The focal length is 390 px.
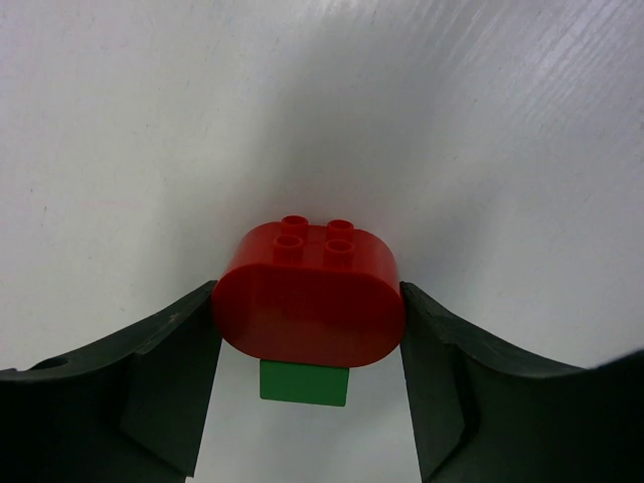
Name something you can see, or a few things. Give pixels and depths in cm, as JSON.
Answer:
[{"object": "red rounded lego", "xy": [307, 302], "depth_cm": 11.9}, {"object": "green lego", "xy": [304, 382], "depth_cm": 13.6}]

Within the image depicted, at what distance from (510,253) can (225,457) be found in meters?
0.174

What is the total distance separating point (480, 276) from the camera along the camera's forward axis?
0.149 meters

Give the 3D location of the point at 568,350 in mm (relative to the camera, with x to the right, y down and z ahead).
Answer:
(101, 43, 162)

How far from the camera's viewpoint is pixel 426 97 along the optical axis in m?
0.122

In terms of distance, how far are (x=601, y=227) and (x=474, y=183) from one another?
0.049m

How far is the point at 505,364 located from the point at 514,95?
0.088 m

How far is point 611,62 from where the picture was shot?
0.375ft

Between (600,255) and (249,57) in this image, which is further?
(600,255)

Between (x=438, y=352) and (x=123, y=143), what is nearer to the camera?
(x=438, y=352)

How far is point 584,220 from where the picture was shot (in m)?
0.136

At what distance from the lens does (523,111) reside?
0.400 feet

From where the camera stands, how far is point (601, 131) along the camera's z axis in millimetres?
123

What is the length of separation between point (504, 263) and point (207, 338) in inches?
4.29

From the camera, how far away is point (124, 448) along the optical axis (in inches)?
3.00

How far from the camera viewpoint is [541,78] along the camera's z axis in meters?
0.117

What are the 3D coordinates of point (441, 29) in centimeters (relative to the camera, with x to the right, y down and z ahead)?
(3.4, -6.3, 11.3)

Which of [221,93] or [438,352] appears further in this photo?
[221,93]
